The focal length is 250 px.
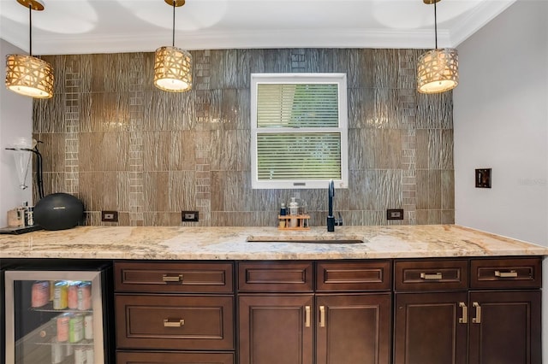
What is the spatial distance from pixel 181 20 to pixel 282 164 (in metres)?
1.34

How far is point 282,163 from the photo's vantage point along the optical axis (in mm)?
2203

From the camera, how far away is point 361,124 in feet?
7.04

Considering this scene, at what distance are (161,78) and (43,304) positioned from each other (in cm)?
153

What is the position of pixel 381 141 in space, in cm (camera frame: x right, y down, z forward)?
(91, -35, 215)

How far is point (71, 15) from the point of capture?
184 cm

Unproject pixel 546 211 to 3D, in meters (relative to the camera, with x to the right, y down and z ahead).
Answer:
(1.54, 0.17, 1.43)

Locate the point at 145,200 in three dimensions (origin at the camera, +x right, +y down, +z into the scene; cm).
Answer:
(-110, 16, 217)

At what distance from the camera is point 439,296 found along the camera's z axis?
1.43m

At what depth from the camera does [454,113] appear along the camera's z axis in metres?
2.14

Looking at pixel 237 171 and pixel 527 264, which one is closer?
pixel 527 264

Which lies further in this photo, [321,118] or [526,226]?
[321,118]

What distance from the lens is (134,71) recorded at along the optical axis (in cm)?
216

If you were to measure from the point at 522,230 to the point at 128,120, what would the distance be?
2.97 metres

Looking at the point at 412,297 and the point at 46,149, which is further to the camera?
the point at 46,149

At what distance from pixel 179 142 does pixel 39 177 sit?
122 centimetres

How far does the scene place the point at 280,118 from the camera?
2205 mm

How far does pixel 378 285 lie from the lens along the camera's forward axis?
4.68 ft

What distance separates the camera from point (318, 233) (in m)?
1.92

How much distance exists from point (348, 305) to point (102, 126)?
2355mm

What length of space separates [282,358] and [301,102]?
1868mm
